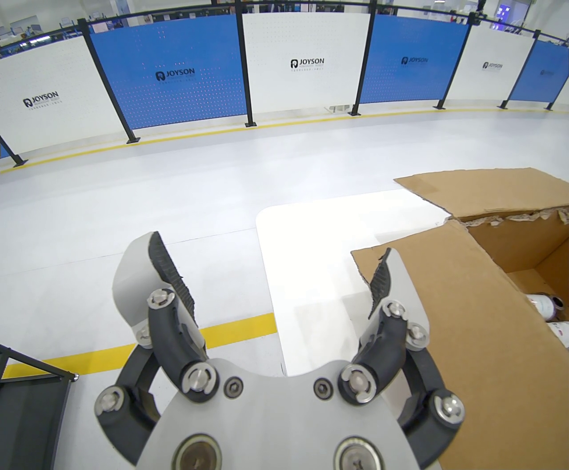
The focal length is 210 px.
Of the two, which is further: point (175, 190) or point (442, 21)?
point (442, 21)

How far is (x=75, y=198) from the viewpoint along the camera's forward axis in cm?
170.9

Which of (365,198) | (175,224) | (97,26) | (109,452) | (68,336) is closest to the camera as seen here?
(365,198)

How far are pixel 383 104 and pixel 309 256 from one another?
11.277 feet

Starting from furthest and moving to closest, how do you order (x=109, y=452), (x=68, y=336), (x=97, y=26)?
1. (x=97, y=26)
2. (x=68, y=336)
3. (x=109, y=452)

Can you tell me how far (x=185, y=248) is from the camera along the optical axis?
1.321 metres

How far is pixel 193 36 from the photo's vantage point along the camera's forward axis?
195.8 cm

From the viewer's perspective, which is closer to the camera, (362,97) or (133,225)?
(133,225)

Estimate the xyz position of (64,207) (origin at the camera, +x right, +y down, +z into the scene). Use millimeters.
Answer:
(-1715, -259, 1630)

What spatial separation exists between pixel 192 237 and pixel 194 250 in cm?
10.9

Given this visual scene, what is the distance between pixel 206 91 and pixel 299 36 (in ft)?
3.796

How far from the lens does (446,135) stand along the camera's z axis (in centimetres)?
240.7

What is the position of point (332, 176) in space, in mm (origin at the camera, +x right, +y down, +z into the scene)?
(490, -543, 1834)

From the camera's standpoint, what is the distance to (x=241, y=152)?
85.58 inches

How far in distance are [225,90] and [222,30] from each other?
527 millimetres

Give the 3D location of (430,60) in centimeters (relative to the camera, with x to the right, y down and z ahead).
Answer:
(203.6, -234.1, 257.3)

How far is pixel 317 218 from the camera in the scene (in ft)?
1.543

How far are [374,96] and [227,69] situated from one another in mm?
1898

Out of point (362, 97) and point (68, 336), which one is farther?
point (362, 97)

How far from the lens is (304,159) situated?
2042 millimetres

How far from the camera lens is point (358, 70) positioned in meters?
2.484

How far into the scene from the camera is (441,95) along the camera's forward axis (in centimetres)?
292.7

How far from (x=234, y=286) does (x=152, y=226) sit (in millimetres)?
791
